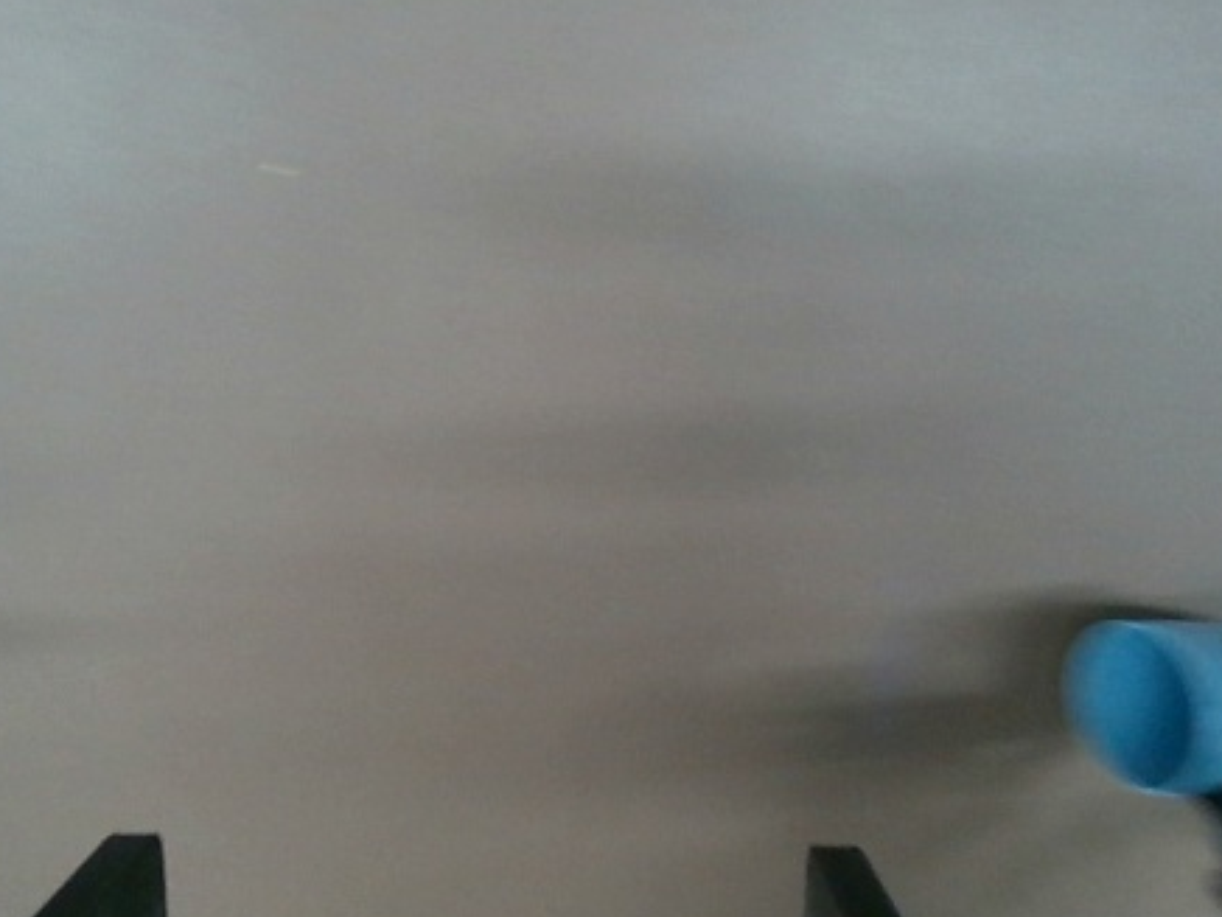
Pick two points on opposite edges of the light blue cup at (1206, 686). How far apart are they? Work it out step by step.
Actual span ~ 7.7 cm
Endpoints: (1206, 623), (1206, 792)
Apparent span = 792 - 623 = 169 px
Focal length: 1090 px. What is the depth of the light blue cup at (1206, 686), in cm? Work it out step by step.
Distance = focal length * actual span / apparent span = 1090 * 7.7 / 169 = 49.7 cm
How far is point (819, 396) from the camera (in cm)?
47.7
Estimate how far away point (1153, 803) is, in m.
0.585
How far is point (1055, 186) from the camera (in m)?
0.466
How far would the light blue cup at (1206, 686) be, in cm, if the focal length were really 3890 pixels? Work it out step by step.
Distance = focal length * actual span / apparent span = 3890 * 7.7 / 169 = 177.2 cm
